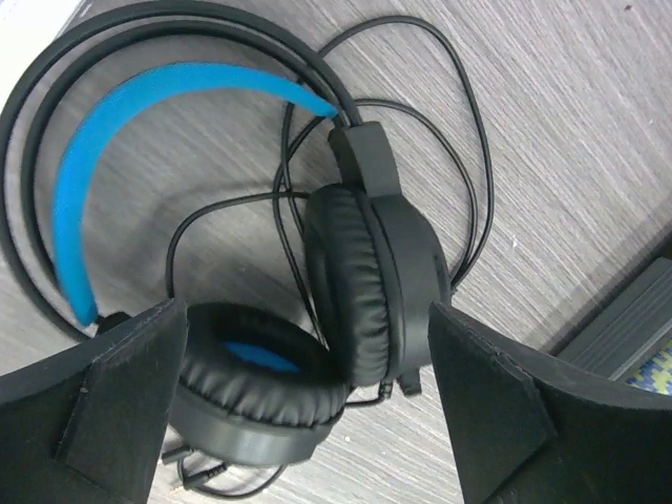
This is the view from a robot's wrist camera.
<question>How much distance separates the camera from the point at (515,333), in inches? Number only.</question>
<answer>13.7</answer>
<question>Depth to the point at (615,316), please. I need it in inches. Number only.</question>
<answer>13.5</answer>
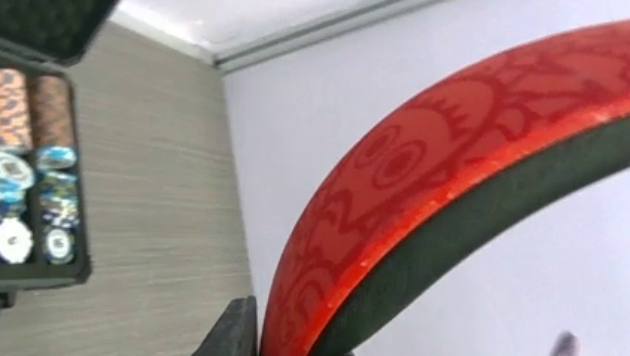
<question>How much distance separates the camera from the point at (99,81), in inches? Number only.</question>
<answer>29.8</answer>
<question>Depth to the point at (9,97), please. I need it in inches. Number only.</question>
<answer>21.3</answer>
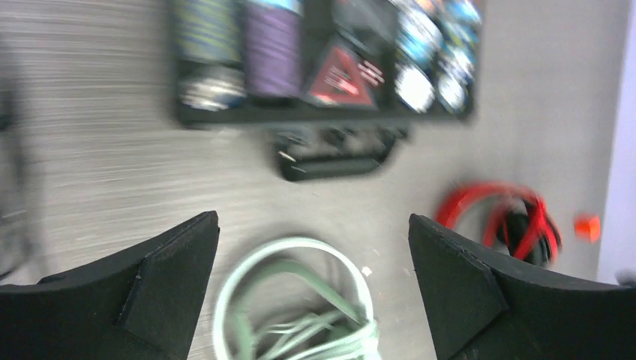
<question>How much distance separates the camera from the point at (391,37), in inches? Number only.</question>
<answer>12.6</answer>
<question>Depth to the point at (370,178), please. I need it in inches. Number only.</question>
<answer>15.6</answer>
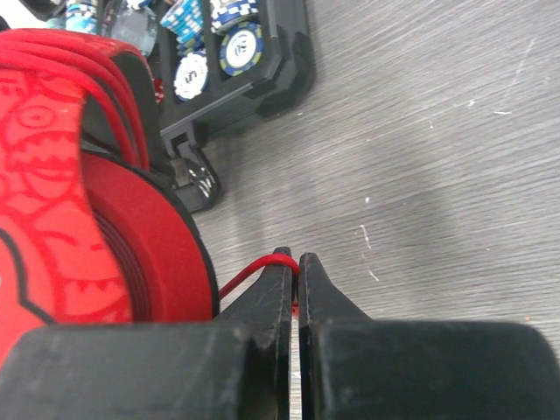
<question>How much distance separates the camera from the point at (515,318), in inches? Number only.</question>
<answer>7.7</answer>
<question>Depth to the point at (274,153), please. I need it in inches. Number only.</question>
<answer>12.2</answer>
